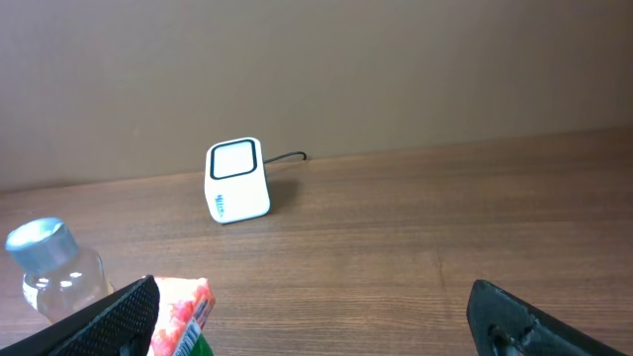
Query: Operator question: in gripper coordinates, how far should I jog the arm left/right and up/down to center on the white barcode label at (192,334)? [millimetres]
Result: Left 73 millimeters and down 95 millimeters.
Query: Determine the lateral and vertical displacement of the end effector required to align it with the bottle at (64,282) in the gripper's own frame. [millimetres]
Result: Left 163 millimeters and down 77 millimeters.
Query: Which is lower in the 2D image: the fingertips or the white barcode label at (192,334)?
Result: The white barcode label at (192,334).
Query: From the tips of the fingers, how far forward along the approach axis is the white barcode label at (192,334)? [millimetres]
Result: 63 millimeters.
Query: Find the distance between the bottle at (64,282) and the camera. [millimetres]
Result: 207 millimeters.
